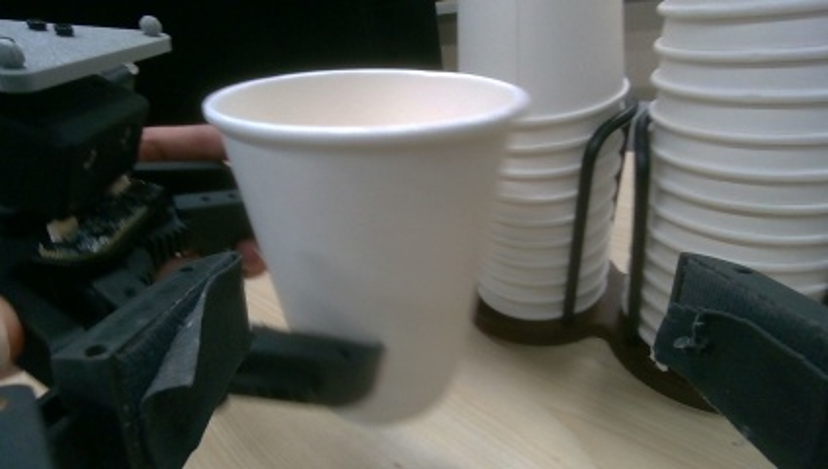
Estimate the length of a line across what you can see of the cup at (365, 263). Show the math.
True size ≈ 12.4 cm
Opposite edges: (365, 71), (365, 421)
Size in the image = 421 - 71 = 350 px
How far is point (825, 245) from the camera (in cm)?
15.6
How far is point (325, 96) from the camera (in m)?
0.155
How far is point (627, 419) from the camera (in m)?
0.211
